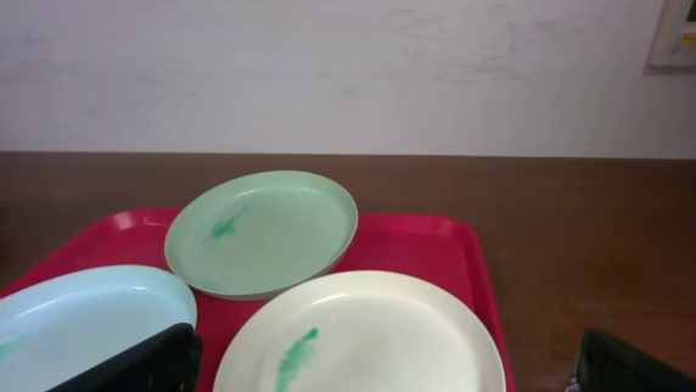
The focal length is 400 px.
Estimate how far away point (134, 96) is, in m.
0.61
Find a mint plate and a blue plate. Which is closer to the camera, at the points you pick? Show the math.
Mint plate: pixel (263, 231), depth ≈ 42.9 cm
Blue plate: pixel (84, 324), depth ≈ 32.0 cm
Depths: 32.0 < 42.9
Closer: blue plate
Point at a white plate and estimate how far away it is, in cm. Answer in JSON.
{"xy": [359, 356], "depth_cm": 29.2}
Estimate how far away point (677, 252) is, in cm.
40.0
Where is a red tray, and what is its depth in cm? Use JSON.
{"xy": [419, 246], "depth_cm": 41.3}
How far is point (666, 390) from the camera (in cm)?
6.5
